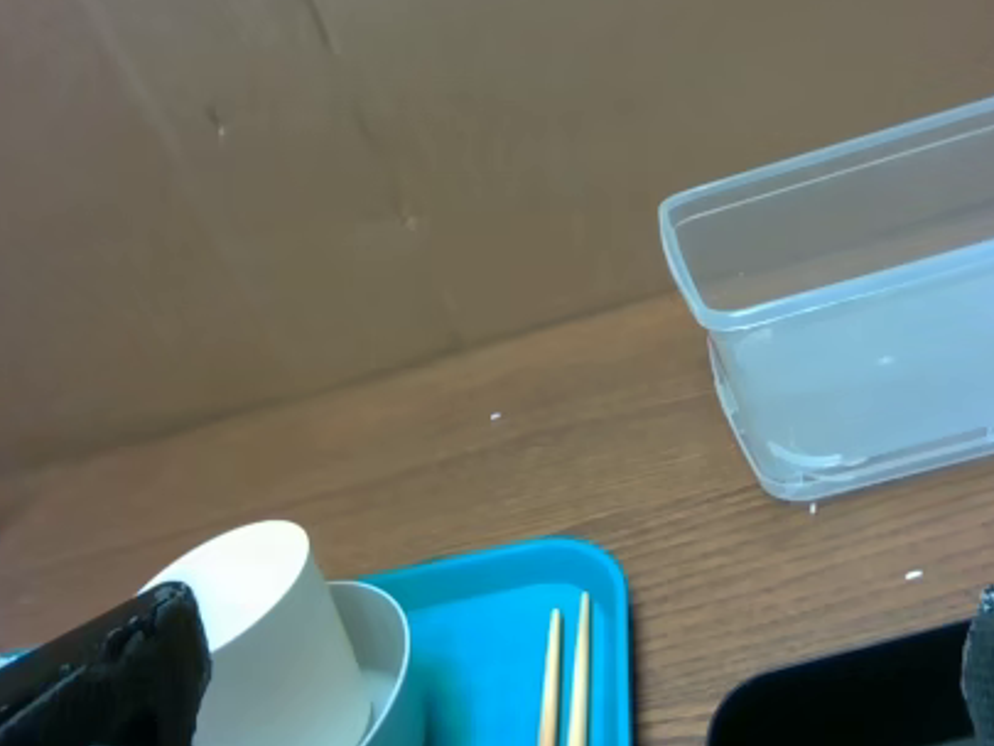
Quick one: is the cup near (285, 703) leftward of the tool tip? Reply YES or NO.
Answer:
YES
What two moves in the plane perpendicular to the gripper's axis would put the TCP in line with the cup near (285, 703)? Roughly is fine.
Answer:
0.10 m to the left, 0.16 m down
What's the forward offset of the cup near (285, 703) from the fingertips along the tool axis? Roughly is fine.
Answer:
about 0.13 m
